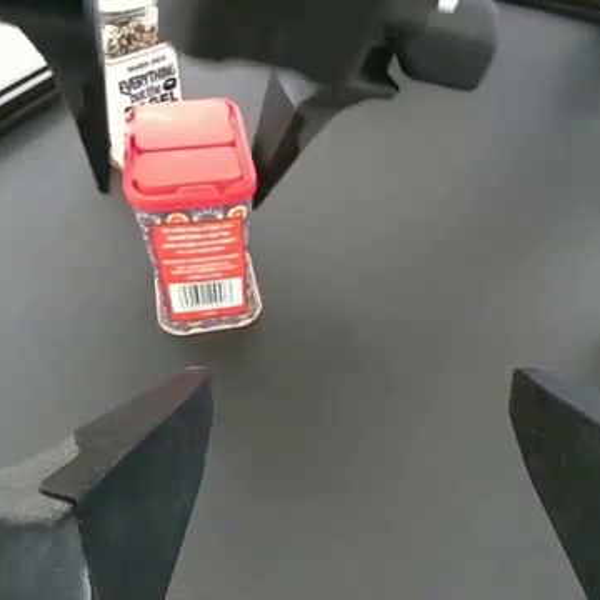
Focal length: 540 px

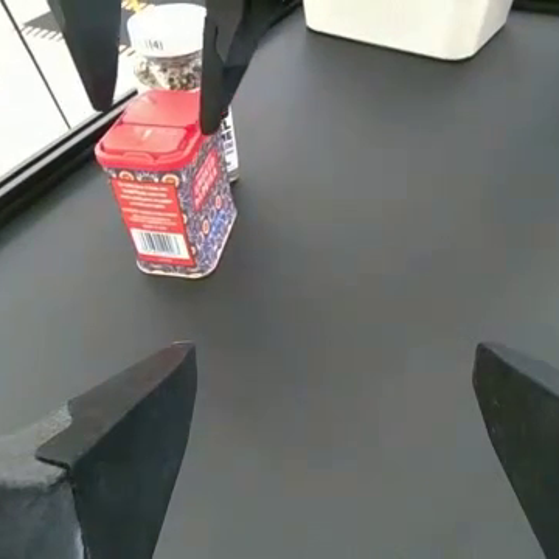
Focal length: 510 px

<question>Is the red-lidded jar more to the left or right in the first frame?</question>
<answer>left</answer>
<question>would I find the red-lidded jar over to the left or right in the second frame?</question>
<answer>left</answer>
